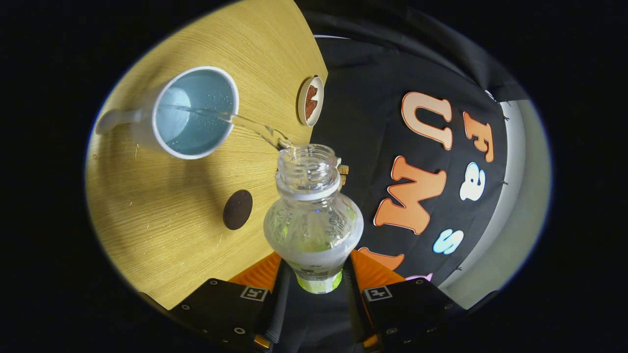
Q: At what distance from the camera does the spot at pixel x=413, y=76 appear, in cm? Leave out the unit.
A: 57.2
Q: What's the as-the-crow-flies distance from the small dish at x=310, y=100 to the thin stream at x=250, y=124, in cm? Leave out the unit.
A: 31.9
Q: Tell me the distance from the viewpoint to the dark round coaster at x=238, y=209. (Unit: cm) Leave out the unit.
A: 32.9
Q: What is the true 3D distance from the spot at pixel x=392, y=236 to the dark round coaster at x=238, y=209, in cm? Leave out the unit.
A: 66.8
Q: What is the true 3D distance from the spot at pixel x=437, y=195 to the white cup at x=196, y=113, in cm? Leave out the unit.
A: 85.4
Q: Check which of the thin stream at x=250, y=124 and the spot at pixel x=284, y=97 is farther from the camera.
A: spot at pixel x=284, y=97
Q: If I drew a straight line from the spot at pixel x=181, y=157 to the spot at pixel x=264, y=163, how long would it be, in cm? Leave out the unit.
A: 29.6
